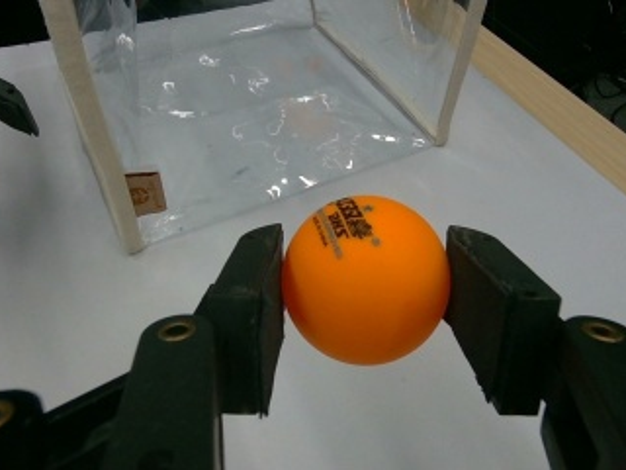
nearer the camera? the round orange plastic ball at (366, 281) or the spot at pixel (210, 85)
The round orange plastic ball at (366, 281)

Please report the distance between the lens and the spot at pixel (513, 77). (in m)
0.438 m

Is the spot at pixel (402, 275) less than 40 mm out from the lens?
Nope

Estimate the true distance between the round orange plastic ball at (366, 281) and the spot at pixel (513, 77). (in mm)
455 mm

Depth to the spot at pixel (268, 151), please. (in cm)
32.7 cm

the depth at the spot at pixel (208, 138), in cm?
33.2 cm

